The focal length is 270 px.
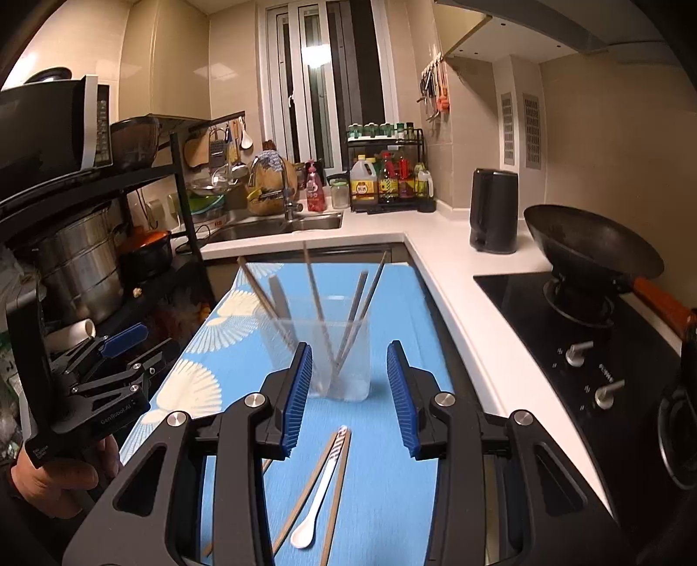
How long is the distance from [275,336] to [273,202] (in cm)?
115.6

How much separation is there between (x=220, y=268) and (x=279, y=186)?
525 mm

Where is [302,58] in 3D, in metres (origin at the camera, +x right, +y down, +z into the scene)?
(-0.265, -1.339, 1.136)

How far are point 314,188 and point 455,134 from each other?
75.7 centimetres

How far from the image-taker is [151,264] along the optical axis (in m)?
0.740

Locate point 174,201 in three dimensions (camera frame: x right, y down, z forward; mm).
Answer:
(-944, -458, 1187)

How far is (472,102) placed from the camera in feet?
2.534

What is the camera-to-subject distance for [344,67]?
1154 millimetres

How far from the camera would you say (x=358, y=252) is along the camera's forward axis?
0.967m

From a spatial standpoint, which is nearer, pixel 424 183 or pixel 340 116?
pixel 424 183

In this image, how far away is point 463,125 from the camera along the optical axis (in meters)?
0.824

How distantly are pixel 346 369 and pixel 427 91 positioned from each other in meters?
1.235

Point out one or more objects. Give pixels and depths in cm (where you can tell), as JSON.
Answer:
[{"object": "white spoon", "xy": [320, 483], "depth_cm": 25.5}, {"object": "black wok", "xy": [588, 252]}, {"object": "white counter", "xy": [440, 247], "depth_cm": 76.4}, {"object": "sink", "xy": [279, 224], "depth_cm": 130.7}]

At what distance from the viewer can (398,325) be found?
532mm

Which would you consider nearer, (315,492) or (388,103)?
(315,492)

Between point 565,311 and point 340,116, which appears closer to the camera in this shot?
point 565,311

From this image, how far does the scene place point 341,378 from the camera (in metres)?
0.364

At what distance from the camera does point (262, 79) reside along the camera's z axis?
1.148 m
